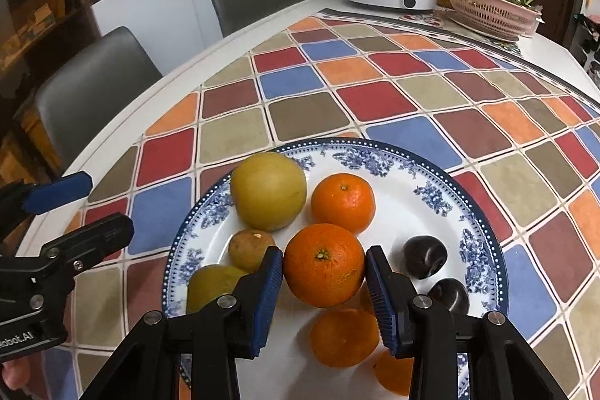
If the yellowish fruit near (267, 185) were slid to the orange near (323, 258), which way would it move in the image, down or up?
down

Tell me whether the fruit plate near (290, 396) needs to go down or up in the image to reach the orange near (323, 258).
up

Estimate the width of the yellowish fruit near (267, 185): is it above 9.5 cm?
No.

